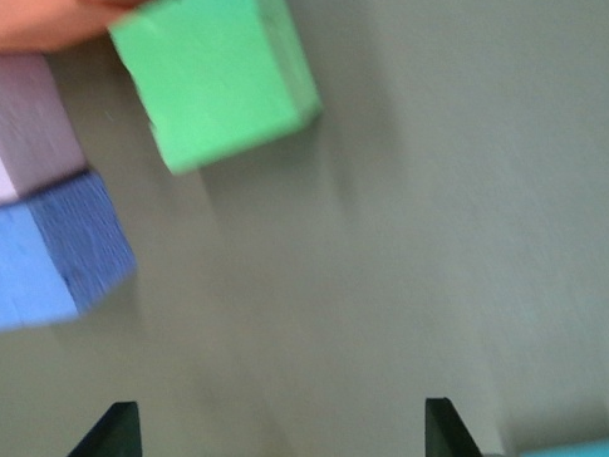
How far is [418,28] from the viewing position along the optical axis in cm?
22.2

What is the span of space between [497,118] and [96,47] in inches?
8.05

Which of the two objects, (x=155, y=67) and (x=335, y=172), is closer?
(x=155, y=67)

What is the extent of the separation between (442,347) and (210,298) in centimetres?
14.0

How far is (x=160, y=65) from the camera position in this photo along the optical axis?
183 mm

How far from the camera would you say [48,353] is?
1.081ft

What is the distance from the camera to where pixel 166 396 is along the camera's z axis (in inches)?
12.86

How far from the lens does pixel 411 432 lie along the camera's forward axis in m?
0.306

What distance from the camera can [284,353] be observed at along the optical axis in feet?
0.981

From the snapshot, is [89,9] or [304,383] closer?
[89,9]

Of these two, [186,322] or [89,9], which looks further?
[186,322]

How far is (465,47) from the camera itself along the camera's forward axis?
0.221 metres

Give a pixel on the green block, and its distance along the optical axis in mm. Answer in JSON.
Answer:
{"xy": [217, 63], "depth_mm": 180}

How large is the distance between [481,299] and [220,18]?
0.194 m

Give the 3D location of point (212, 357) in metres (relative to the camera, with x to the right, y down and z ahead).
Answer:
(-0.058, 0.082, 0.309)

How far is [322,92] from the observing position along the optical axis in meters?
0.239

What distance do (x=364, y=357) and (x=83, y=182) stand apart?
18.7 centimetres

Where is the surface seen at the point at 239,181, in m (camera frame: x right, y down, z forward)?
(-0.035, -0.025, 0.263)
